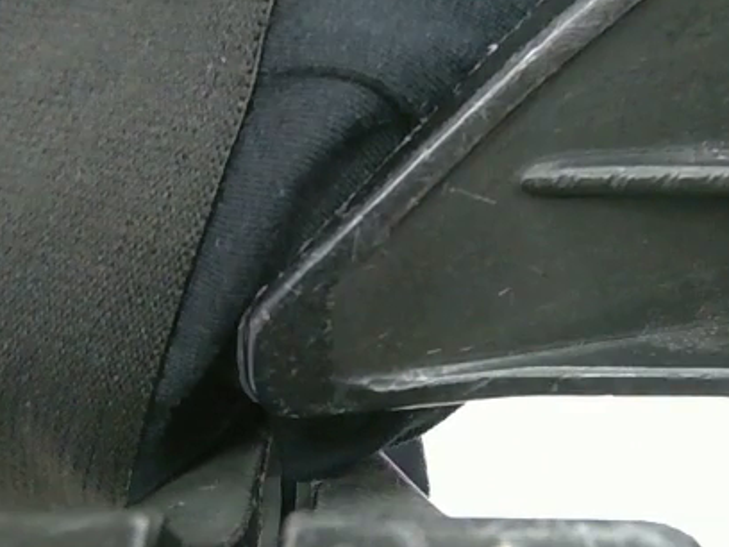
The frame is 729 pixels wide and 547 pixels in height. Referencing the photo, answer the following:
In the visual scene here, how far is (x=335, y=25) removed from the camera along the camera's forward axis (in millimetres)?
75

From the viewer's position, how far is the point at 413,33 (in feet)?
0.253

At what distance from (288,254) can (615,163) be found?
3.6 centimetres

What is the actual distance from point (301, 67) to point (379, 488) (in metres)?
0.049

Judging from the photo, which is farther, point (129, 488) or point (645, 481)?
point (645, 481)

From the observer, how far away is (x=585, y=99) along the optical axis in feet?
0.238

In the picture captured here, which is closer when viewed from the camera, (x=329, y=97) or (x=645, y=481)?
(x=329, y=97)

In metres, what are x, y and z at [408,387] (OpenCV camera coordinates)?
(0.005, 0.012, 0.075)

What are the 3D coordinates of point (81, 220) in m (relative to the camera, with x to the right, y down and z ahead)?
(-0.029, -0.005, 0.071)

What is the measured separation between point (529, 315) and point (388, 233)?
19 mm

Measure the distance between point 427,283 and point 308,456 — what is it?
0.096 feet

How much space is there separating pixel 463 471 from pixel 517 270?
1.249ft

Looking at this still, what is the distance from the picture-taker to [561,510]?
0.427 meters

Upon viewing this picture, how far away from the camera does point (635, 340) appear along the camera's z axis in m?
0.082

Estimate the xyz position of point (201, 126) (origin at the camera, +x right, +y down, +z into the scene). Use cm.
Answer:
(-1.7, -1.5, 7.3)

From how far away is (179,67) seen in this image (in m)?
0.074

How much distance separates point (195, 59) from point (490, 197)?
0.034 metres

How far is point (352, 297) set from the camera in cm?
7.2

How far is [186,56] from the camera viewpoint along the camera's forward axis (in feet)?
0.244

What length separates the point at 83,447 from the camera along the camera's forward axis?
72 millimetres
